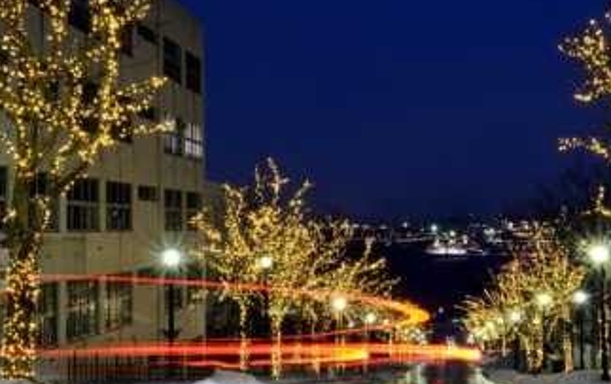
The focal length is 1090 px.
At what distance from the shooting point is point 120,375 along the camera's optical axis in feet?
154

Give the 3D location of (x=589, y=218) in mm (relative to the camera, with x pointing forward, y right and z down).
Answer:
(63593, 16727, 1575)

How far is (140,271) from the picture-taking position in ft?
183

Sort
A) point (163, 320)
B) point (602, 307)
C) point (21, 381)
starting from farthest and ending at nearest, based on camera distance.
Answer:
point (163, 320)
point (602, 307)
point (21, 381)

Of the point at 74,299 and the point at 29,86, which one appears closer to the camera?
the point at 29,86

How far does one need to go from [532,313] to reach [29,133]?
5449 centimetres

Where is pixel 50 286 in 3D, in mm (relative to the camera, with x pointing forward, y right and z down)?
(43504, -9900, 3667)

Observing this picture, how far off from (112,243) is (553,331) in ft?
124

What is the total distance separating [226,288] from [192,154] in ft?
47.3

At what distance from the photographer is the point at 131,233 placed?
2103 inches

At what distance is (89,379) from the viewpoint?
141ft

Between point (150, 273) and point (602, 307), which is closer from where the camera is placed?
point (602, 307)

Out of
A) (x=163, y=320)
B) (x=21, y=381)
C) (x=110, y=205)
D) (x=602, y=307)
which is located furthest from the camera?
(x=163, y=320)

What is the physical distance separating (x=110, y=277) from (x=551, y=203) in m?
36.8

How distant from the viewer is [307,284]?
64520mm

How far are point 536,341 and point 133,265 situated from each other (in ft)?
102

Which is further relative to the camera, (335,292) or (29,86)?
(335,292)

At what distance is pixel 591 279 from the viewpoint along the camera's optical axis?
7361cm

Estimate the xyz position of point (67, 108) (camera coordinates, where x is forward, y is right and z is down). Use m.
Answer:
(25.78, -5.51, -1.94)

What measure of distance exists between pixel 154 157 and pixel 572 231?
83.4ft

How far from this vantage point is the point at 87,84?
46573 millimetres

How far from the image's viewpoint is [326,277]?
249 ft

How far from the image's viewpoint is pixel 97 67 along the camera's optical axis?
4766 centimetres
